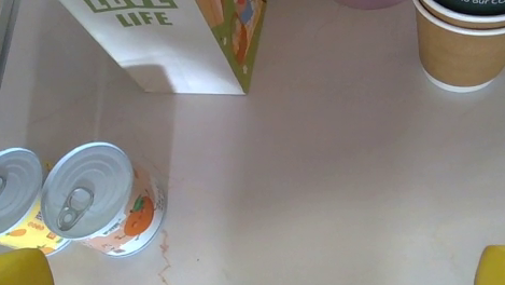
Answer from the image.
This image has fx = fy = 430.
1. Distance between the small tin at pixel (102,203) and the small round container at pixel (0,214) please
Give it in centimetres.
8.7 centimetres
